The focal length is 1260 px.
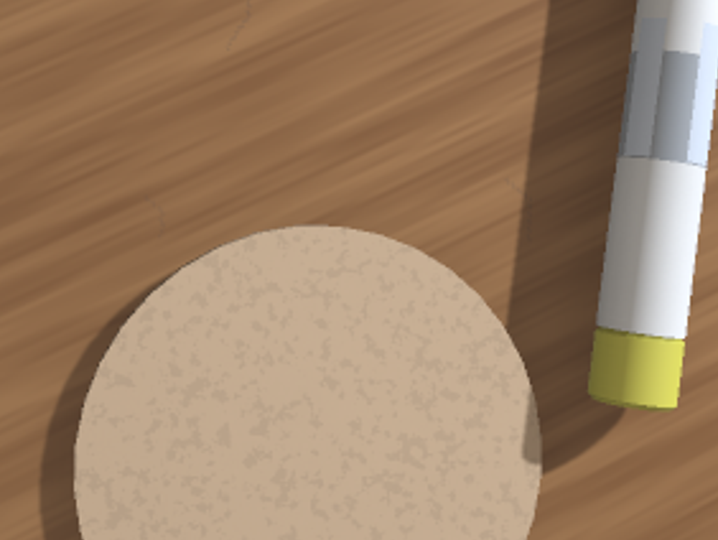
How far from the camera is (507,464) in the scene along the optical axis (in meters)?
0.25

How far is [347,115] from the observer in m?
0.24

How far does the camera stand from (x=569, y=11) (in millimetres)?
248

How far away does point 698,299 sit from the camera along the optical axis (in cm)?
25.7

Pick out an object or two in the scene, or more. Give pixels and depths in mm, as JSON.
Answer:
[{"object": "marker", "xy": [670, 82], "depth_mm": 236}, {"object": "coaster", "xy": [306, 464], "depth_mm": 240}]
